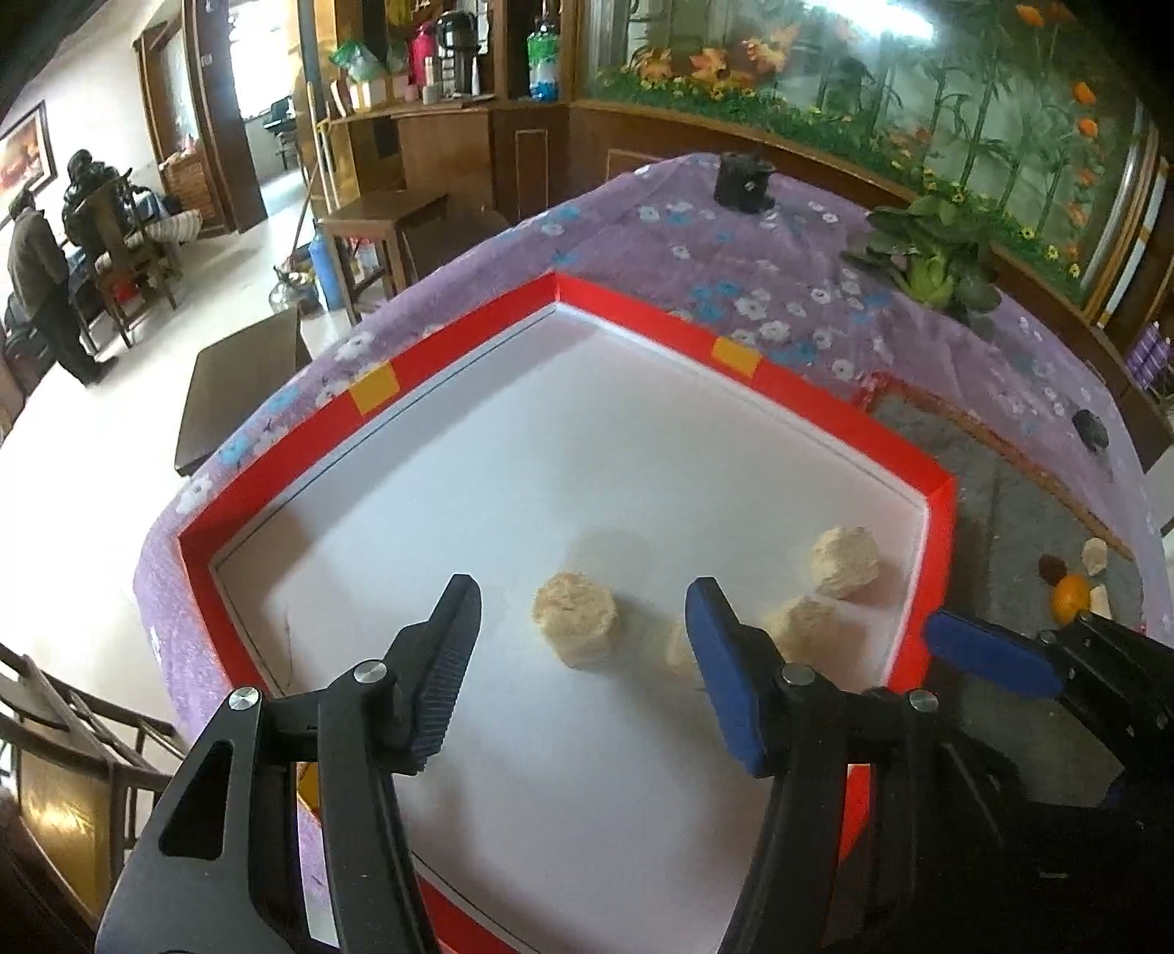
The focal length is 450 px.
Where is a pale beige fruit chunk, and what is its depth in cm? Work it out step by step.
Pixel: (572, 610)
Endpoints: (551, 576), (605, 656)
Size in the image = √((605 − 551)² + (656 − 576)²) = 97 px
True size ≈ 3.2 cm
Distance = focal length × true size ÷ size in the image = 450 × 3.2 ÷ 97 = 14.8 cm
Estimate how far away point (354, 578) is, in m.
0.160
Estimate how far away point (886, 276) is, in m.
0.362
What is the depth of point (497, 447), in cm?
20.2
